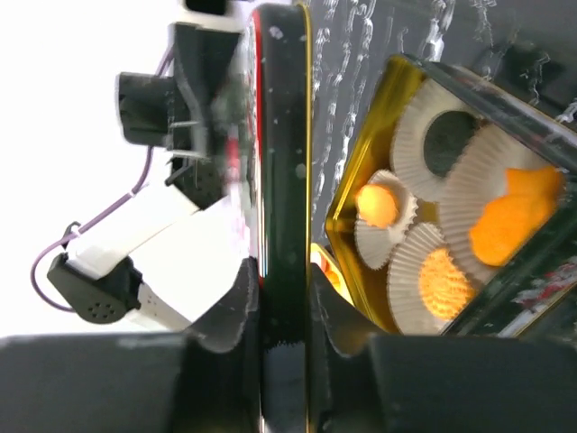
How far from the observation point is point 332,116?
476 millimetres

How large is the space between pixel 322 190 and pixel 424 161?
9.48 inches

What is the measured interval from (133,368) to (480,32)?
0.296 m

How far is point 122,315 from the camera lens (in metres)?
0.491

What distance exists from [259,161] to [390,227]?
0.228 metres

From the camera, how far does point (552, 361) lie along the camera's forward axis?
32mm

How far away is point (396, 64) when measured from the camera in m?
0.255

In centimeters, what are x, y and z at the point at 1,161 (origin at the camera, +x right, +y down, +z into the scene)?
(-61.8, -12.4, 74.2)

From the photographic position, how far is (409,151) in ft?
0.894

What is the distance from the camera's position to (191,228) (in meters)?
0.907

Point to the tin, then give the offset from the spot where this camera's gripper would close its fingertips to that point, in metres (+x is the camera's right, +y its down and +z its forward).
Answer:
(361, 171), offset (0.063, -0.063, 0.167)

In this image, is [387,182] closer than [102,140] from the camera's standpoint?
Yes

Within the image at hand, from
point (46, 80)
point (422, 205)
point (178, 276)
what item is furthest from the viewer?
point (178, 276)

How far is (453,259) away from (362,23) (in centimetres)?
31.8

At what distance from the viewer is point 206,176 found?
1.293 feet

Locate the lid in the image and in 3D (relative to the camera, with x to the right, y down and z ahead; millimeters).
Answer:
[281,135], at (-3, -25, 104)

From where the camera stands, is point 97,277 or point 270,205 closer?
point 270,205

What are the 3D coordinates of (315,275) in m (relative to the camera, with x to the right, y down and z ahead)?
(0.008, 0.018, 0.118)

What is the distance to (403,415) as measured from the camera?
1.17 inches
